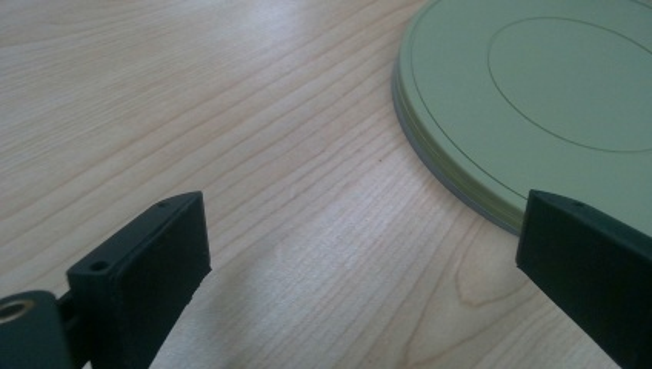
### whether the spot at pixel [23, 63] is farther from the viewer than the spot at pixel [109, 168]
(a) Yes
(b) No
a

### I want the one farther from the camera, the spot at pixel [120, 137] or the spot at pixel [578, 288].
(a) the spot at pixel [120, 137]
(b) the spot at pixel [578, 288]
a

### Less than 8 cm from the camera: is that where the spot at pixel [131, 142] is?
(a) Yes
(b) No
b

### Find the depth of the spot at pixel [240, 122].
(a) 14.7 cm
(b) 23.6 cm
a

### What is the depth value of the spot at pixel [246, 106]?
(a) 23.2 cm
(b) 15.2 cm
b

